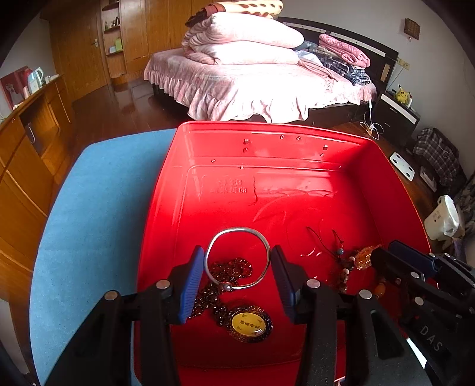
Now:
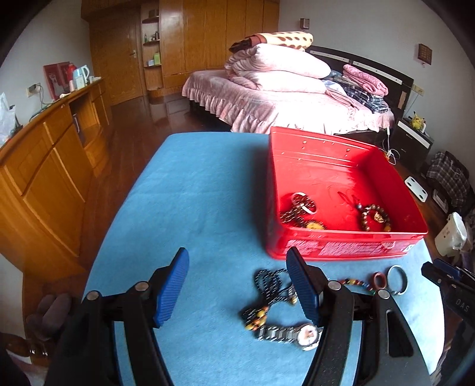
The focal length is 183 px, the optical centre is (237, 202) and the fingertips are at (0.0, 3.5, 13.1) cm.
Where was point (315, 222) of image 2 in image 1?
[249, 310]
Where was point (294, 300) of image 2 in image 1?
out of view
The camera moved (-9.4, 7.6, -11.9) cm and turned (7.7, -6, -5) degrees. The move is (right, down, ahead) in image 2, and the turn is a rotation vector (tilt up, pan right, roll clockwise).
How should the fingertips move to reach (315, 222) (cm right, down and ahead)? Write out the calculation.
In image 1: (249, 310)
Lens distortion: large, but it has little effect on this depth
Corrected for the turn = (249, 310) rotated by (-7.7, 6, 5) degrees = (259, 349)
Disparity in y = 349 - 222 = 127 px
Pixels from centre = 349 - 202 = 147 px
Depth = (focal length * move down - pixels from centre * move ahead) / disparity = (183 * 7.6 - 147 * (-11.9)) / 127 = (1390.8 - (-1749.3)) / 127 = 3140.1 / 127 = 24.7 cm
Right of the camera ≈ 11.3 cm
Down from the camera ≈ 2.9 cm
From the fingertips = (right, down, depth) - fingertips = (11.3, 2.9, 24.7) - (0.0, 3.5, 13.1) = (11.3, -0.6, 11.6) cm
Between the fingers? no
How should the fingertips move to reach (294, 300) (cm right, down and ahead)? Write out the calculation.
In image 1: out of view, so can't triangulate
Estimated depth ≈ 17.1 cm
Right of the camera ≈ 6.2 cm
Down from the camera ≈ 10.7 cm
From the fingertips = (right, down, depth) - fingertips = (6.2, 10.7, 17.1) - (0.0, 3.5, 13.1) = (6.2, 7.2, 4.0) cm
Between the fingers? no
